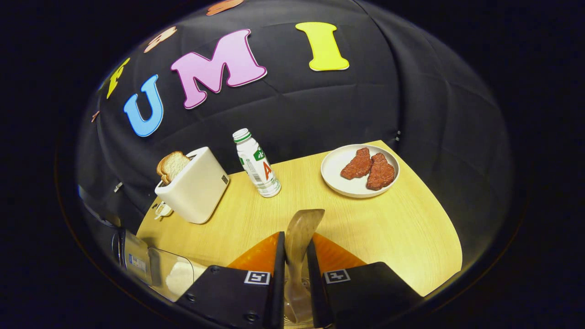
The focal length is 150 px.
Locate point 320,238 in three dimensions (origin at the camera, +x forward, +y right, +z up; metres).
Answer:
(0.118, 0.023, -0.073)

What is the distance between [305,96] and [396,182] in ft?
1.43

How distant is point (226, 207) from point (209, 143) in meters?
0.33

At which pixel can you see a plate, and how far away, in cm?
[335,176], 36.1 cm

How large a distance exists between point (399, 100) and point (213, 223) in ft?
3.03

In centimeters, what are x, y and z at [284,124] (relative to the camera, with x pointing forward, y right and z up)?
(52.8, -4.2, 18.9)

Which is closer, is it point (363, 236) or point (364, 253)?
point (364, 253)

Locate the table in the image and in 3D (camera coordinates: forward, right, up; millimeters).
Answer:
[389,228], at (204, 171, -125)

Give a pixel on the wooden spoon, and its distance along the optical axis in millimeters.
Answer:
(303, 226), 108 millimeters

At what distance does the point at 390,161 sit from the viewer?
310mm

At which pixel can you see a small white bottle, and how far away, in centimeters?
(257, 161), 32.1 centimeters

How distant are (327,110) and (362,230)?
47.6cm

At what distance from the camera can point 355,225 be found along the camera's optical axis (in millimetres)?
239

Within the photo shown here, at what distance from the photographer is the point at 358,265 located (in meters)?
0.07

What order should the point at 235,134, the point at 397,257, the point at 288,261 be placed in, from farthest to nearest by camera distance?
the point at 235,134, the point at 397,257, the point at 288,261

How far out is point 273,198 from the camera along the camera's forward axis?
37.6cm

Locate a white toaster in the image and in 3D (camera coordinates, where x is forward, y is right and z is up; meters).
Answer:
[194, 188], at (0.325, -0.273, -0.061)

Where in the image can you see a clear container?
(176, 277)

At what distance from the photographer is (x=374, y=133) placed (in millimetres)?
588

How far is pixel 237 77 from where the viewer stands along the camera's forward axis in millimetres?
399

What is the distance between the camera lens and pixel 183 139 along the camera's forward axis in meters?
0.49

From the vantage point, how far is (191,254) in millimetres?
248

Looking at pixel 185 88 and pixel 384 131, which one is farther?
pixel 384 131
